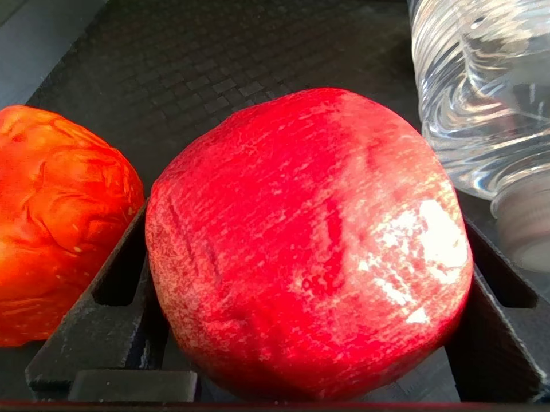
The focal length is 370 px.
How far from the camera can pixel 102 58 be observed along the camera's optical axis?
220 millimetres

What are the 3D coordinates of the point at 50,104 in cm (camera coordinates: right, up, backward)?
(-12.5, 5.6, -20.3)

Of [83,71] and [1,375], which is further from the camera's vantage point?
[83,71]

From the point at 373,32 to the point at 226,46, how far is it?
9.0cm

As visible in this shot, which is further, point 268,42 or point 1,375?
point 268,42

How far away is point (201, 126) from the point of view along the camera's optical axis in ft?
0.632

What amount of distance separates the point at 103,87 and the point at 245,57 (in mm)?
82

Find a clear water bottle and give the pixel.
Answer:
(519, 114)

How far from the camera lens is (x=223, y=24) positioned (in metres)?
0.233

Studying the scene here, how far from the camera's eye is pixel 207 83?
209mm

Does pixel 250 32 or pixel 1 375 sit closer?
pixel 1 375

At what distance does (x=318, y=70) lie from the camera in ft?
0.699

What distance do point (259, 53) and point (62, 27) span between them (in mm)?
122

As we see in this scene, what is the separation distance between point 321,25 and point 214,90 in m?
0.084

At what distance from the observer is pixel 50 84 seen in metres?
0.210

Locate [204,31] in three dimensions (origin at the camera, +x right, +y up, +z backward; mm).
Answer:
(-44, 109, -230)

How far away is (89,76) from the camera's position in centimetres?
21.2

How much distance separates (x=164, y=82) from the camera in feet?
0.690
